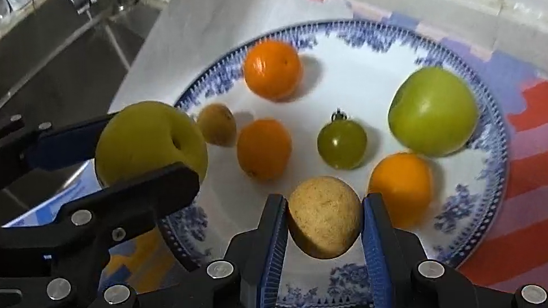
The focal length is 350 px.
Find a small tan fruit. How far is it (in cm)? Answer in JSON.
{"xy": [325, 217], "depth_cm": 10.9}
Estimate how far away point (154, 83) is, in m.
0.270
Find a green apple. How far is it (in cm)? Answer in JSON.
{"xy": [432, 111], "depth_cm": 16.7}
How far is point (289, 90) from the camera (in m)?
0.230
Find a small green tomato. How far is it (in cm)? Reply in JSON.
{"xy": [342, 143], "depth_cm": 18.3}
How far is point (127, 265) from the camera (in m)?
0.169
